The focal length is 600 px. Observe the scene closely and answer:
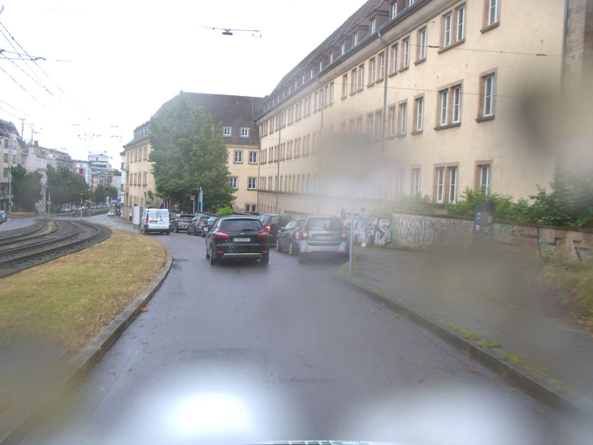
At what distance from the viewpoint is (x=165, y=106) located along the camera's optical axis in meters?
72.8

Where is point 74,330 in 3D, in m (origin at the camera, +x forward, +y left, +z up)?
(7.08, 2.63, -1.22)

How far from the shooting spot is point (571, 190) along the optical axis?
17924 mm

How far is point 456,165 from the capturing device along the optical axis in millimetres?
30297

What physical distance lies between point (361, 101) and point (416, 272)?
31.7 metres

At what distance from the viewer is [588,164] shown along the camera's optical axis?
2102 cm

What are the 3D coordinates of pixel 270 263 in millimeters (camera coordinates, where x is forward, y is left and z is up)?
(18200, 799, -1174)

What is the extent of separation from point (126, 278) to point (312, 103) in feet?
161

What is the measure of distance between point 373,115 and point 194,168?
1151 inches

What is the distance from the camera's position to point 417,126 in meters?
34.9

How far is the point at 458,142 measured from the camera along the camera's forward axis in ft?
97.1

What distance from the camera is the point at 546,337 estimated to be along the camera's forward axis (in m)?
6.67

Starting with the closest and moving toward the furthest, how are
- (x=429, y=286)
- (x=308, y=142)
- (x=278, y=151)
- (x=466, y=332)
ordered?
(x=466, y=332), (x=429, y=286), (x=308, y=142), (x=278, y=151)

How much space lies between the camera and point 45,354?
5.94 metres

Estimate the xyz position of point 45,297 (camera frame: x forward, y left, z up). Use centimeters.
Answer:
(937, 394, -113)

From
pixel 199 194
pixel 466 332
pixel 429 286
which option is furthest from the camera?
pixel 199 194

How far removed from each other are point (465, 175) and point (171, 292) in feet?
67.0

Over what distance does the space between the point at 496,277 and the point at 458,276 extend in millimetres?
916

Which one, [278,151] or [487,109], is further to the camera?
[278,151]

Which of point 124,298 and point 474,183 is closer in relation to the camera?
point 124,298

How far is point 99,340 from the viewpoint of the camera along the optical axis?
6.73 meters

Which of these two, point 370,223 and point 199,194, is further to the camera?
point 199,194

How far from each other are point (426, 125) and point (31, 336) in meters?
29.3
